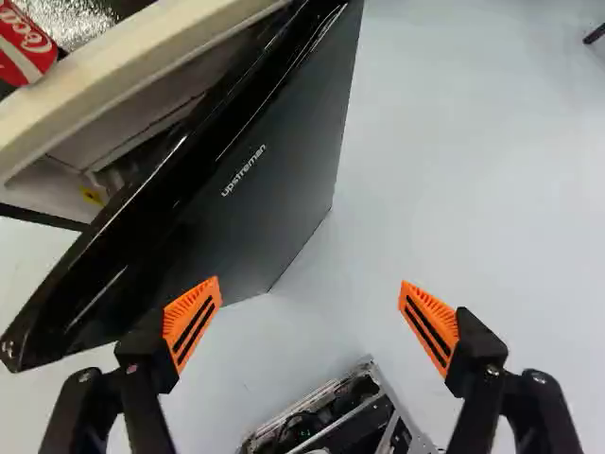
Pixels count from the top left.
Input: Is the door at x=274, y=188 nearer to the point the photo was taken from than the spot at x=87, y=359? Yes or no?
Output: Yes
